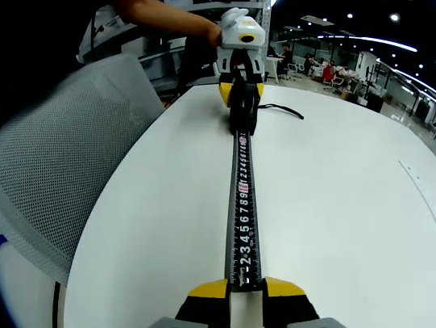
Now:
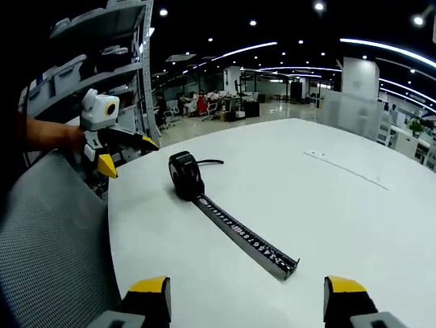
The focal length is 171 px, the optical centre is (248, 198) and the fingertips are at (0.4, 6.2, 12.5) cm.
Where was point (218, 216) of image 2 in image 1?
[239, 162]
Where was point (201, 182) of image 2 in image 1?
[255, 120]
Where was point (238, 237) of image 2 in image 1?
[233, 197]
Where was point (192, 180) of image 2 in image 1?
[243, 112]
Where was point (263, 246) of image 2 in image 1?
[250, 227]
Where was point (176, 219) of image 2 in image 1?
[203, 146]
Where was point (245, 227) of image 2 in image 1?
[254, 191]
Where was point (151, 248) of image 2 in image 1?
[158, 162]
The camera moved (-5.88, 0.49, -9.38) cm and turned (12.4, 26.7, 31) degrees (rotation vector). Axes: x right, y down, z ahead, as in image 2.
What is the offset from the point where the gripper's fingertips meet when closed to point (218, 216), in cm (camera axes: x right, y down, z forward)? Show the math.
Match in image 1: (239, 162)
Lens distortion: small
With the camera's turn undone = (239, 162) rotated by (-12.4, -26.7, -31) degrees = (145, 230)
Shift in x = 145 - 218 = -73 px
Pixels from centre = 145 - 248 = -103 px
Depth = (focal length × move right - pixels from centre × move ahead) / shift = (171 × (-5.88) - (-103) × (-9.38)) / (-73) = (-1005.48 - 966.14) / (-73) = -1971.62 / (-73) = 27.0 cm
Right of the camera ≈ -4.9 cm
Down from the camera ≈ 2.9 cm
Offset = (right, down, depth) - fingertips = (-4.9, 2.9, 27.0) - (0.4, 6.2, 12.5) = (-5.3, -3.3, 14.5) cm
Between the fingers? no
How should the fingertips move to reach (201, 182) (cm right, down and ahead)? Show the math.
Match in image 1: (255, 120)
Lens distortion: small
With the camera's turn undone = (255, 120) rotated by (-12.4, -26.7, -31) degrees = (141, 183)
Shift in x = 141 - 201 = -60 px
Pixels from centre = 141 - 248 = -107 px
Depth = (focal length × move right - pixels from centre × move ahead) / shift = (171 × (-5.88) - (-107) × (-9.38)) / (-60) = (-1005.48 - 1003.66) / (-60) = -2009.14 / (-60) = 33.5 cm
Right of the camera ≈ -9.4 cm
Down from the camera ≈ -3.4 cm
Offset = (right, down, depth) - fingertips = (-9.4, -3.4, 33.5) - (0.4, 6.2, 12.5) = (-9.8, -9.6, 21.0) cm
Between the fingers? no
